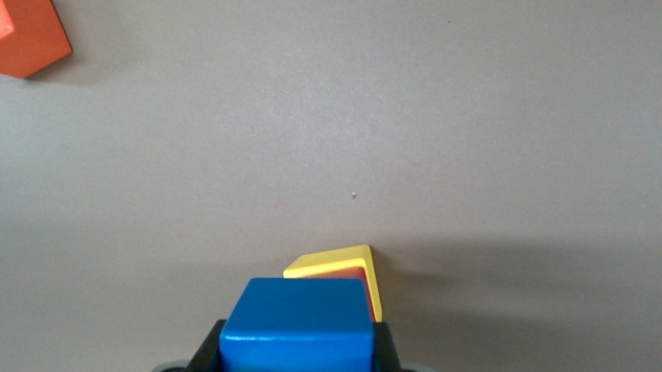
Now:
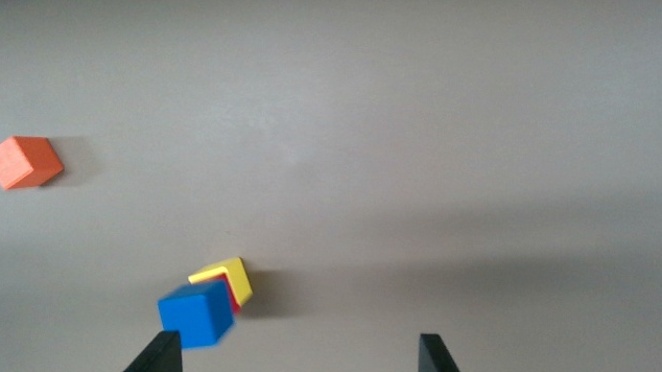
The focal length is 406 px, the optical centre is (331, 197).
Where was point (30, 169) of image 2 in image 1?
[9, 28]
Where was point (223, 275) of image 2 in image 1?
[361, 272]
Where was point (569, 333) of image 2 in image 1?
out of view
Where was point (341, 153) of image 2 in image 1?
[603, 66]
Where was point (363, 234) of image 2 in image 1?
[623, 226]
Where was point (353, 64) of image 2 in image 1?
out of view
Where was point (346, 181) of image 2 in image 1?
[603, 120]
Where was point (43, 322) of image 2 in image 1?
out of view
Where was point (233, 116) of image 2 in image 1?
out of view
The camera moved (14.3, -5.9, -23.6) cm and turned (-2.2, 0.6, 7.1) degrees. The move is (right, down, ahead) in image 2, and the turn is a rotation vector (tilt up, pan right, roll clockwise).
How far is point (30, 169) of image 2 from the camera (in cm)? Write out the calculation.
Same point in image 1: (9, 28)
Lens distortion: small
Without the rotation = (9, 28) rotated by (2.2, -0.6, -7.1) degrees = (-23, 51)
Shift in y = 51 - 169 = -118 px
Pixels from centre = 51 - 197 = -146 px
Depth = (focal length * move down - pixels from centre * move ahead) / shift = (406 * (-5.9) - (-146) * (-23.6)) / (-118) = (-2395.4 - 3445.6) / (-118) = -5841 / (-118) = 49.5 cm
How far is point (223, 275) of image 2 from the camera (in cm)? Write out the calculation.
Same point in image 1: (361, 272)
Lens distortion: small
Without the rotation = (361, 272) rotated by (2.2, -0.6, -7.1) degrees = (365, 252)
Shift in x = 365 - 223 = 142 px
Pixels from centre = 365 - 331 = 34 px
Depth = (focal length * move right - pixels from centre * move ahead) / shift = (406 * 14.3 - 34 * (-23.6)) / 142 = (5805.8 - (-802.4)) / 142 = 6608.2 / 142 = 46.5 cm
